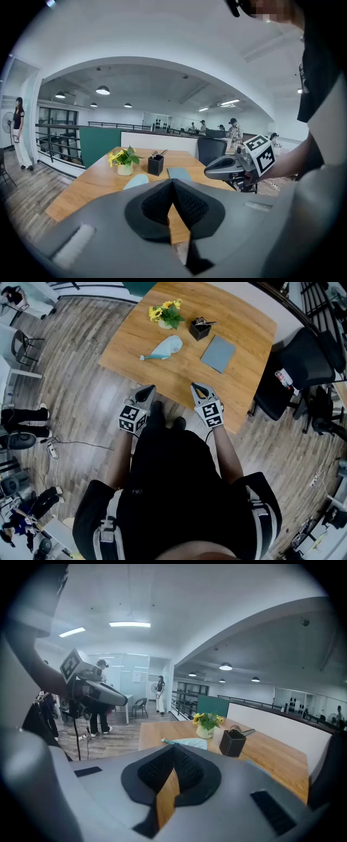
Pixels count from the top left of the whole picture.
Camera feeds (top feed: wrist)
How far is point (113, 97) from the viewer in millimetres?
3962

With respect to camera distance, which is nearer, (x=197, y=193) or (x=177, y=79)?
(x=197, y=193)

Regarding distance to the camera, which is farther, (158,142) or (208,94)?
(208,94)

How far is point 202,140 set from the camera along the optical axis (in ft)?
3.994

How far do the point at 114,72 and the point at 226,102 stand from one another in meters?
5.334

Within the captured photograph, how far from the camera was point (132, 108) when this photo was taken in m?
4.573

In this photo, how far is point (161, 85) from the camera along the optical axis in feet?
11.387

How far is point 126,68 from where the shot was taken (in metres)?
2.208

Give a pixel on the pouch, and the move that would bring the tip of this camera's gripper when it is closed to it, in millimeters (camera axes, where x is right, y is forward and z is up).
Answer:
(135, 181), offset (-197, 248, -154)

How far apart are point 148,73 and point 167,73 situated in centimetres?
75.3

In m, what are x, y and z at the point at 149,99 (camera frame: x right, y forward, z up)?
(-1.512, 4.742, 2.483)

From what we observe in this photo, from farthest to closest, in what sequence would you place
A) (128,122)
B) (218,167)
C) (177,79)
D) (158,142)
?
(128,122) > (177,79) > (158,142) > (218,167)

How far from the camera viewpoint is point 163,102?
16.285ft

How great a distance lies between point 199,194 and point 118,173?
570mm

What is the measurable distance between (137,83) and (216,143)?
166.90 inches

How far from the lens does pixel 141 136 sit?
1.028 meters

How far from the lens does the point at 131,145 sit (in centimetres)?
101.3

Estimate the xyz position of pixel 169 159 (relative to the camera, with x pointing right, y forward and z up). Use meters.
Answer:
(-0.042, 0.843, -0.213)
